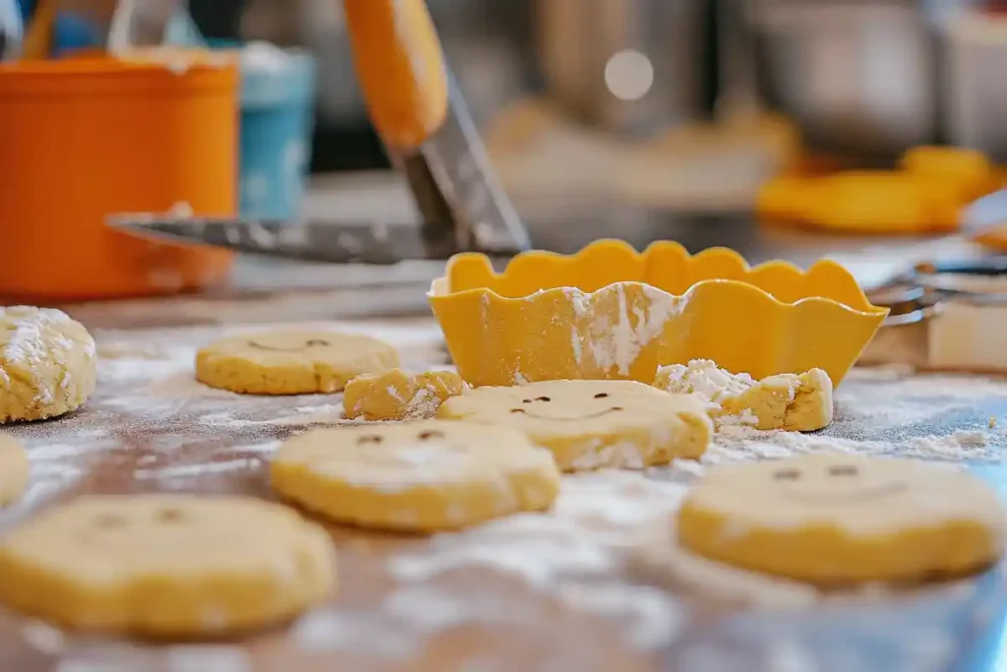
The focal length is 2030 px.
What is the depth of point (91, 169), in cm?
68.5
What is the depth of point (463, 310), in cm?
53.3
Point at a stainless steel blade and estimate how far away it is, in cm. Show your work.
Location: (286, 237)
Opposite edges: (111, 224), (425, 249)
Span in pixels = sqrt((425 - 111)^2 + (249 - 224)^2) = 315 px
Physical span: about 10.6 cm
Depth = focal length * physical span / span in pixels = 2030 * 10.6 / 315 = 68.3 cm
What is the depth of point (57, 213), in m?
0.682
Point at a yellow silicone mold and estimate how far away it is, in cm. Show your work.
Location: (645, 312)
Opposite edges: (436, 312), (887, 312)
Span in pixels = 887 - 436 = 451 px
Physical span: about 11.9 cm
Depth = focal length * physical span / span in pixels = 2030 * 11.9 / 451 = 53.6 cm
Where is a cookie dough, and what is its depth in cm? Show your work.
Location: (416, 474)
Opposite edges: (270, 472), (559, 476)
Span in pixels = sqrt((559 - 270)^2 + (476 - 472)^2) = 289 px
Physical span: about 6.5 cm
Depth = focal length * physical span / span in pixels = 2030 * 6.5 / 289 = 45.7 cm
